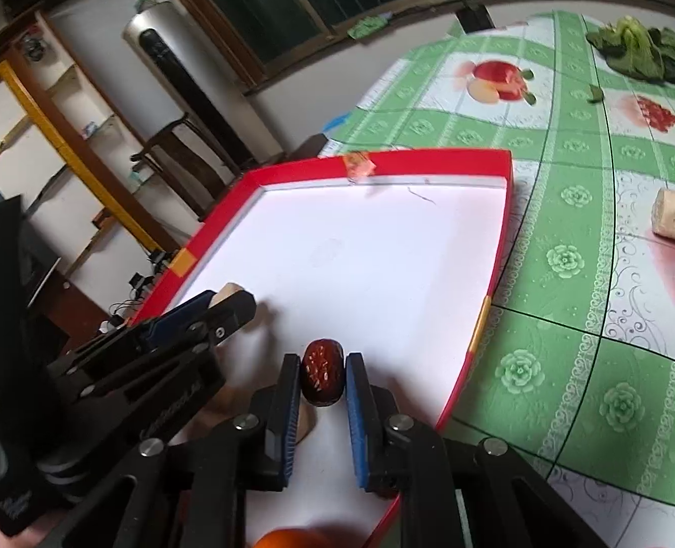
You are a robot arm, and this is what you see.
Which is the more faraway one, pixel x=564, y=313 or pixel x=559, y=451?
Pixel x=564, y=313.
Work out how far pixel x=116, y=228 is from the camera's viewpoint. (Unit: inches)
59.4 inches.
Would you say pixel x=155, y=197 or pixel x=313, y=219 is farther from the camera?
Pixel x=155, y=197.
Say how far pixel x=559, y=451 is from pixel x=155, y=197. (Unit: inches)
80.8 inches.
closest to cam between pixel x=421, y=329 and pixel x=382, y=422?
Pixel x=382, y=422.
